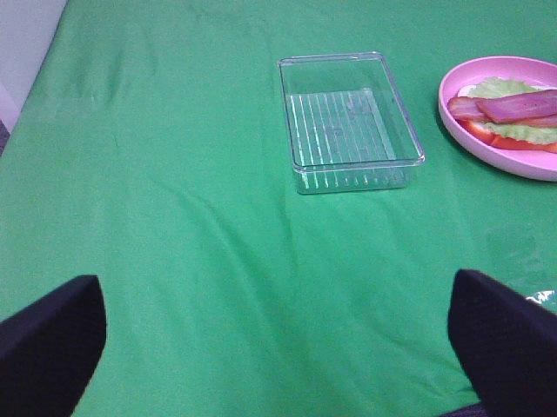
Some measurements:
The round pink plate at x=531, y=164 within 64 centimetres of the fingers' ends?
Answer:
yes
